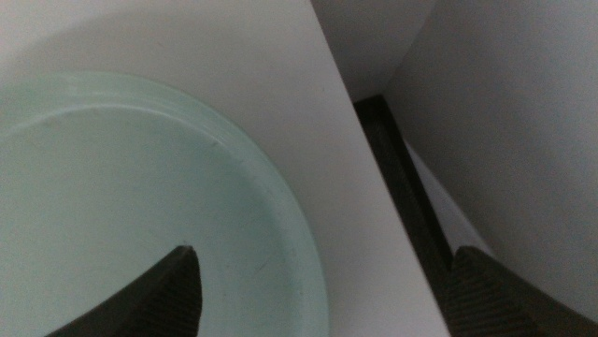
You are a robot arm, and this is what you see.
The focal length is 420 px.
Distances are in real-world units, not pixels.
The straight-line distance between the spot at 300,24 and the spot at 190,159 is 3 inches.
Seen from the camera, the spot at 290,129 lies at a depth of 7 inches.
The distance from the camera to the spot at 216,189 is 7 inches.
